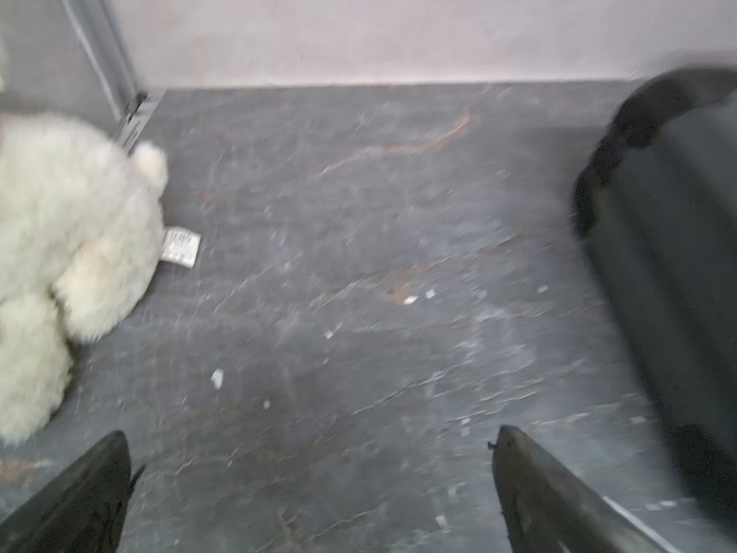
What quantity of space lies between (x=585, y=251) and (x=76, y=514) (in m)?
0.303

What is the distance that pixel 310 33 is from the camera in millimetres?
390

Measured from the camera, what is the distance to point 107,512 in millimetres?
81

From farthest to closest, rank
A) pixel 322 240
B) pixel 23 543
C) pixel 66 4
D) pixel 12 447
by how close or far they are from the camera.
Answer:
1. pixel 66 4
2. pixel 322 240
3. pixel 12 447
4. pixel 23 543

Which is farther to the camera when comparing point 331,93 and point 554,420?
point 331,93

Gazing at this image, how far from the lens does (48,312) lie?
0.593 ft

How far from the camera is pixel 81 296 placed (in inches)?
7.60

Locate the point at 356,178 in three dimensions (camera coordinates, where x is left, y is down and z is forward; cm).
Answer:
(1.2, -8.1, 31.5)

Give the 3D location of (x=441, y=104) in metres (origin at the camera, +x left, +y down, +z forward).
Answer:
(-0.073, -0.170, 0.390)

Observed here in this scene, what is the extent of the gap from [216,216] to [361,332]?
0.495 ft

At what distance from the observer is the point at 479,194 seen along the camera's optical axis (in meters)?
0.311

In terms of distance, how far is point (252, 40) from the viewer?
0.388 metres

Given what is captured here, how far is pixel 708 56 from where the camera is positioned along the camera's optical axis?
1.466ft

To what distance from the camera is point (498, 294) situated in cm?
25.7

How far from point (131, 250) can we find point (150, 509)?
0.439ft

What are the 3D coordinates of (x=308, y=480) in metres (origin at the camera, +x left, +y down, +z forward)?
(0.031, 0.094, 0.186)

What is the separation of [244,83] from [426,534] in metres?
0.448

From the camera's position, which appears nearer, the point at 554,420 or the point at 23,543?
the point at 23,543

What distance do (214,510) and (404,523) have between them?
3.57 inches

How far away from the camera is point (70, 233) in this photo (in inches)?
7.10

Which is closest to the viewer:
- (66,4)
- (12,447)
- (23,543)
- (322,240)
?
(23,543)

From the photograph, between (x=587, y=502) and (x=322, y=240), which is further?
(x=322, y=240)

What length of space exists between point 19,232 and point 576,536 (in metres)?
0.239
